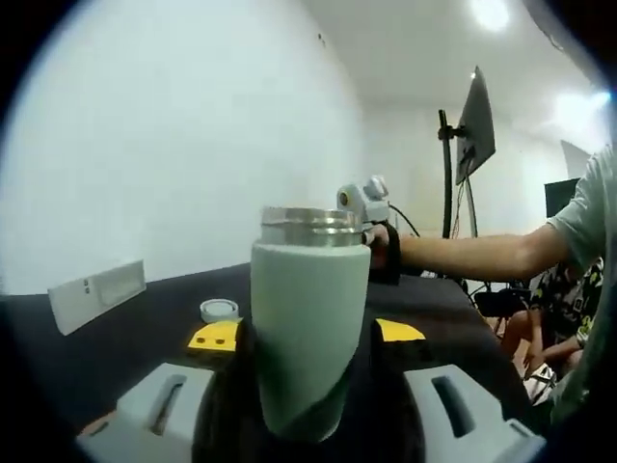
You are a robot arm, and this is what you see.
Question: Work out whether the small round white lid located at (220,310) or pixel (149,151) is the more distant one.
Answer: pixel (149,151)

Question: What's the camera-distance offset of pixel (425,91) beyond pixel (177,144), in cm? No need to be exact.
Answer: roughly 121 cm

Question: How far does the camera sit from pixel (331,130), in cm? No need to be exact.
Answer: roughly 127 cm

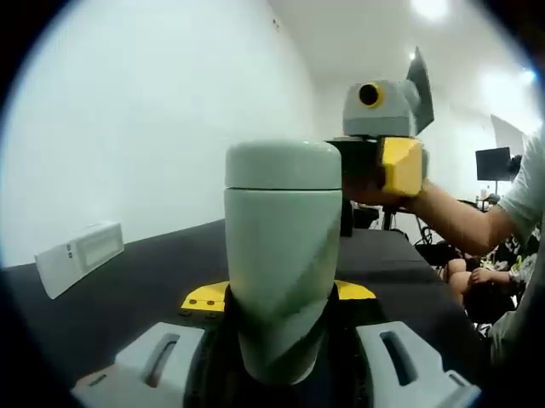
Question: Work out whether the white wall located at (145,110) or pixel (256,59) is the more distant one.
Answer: pixel (256,59)

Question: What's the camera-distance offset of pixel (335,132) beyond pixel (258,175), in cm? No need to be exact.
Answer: roughly 209 cm

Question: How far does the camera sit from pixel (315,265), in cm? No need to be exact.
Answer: roughly 7 cm

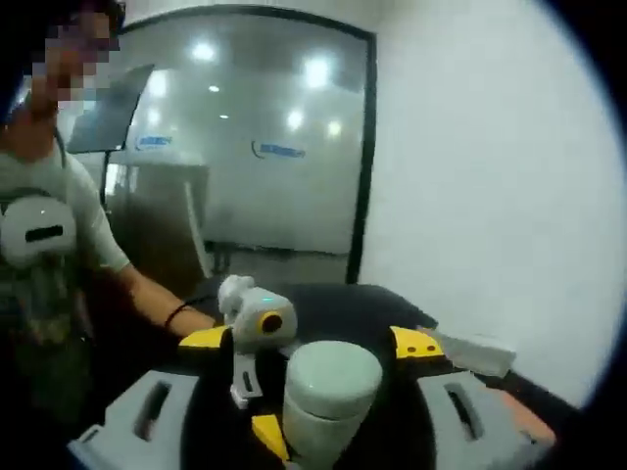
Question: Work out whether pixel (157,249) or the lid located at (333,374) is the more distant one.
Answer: pixel (157,249)

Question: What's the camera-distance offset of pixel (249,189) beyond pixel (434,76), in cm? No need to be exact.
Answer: roughly 39 cm

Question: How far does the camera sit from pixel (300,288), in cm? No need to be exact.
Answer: roughly 68 cm

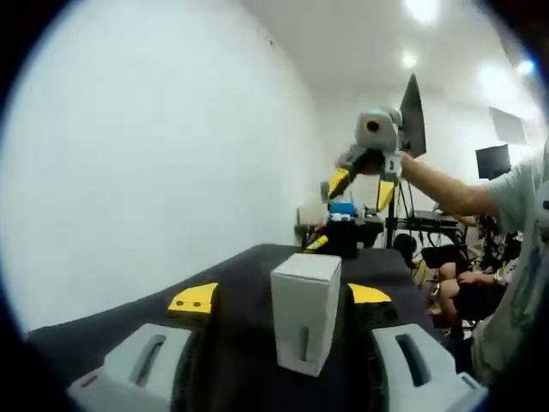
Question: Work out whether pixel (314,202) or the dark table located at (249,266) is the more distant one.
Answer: pixel (314,202)

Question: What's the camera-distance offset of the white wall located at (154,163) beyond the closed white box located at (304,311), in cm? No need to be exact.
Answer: roughly 25 cm

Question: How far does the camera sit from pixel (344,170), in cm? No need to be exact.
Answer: roughly 27 cm

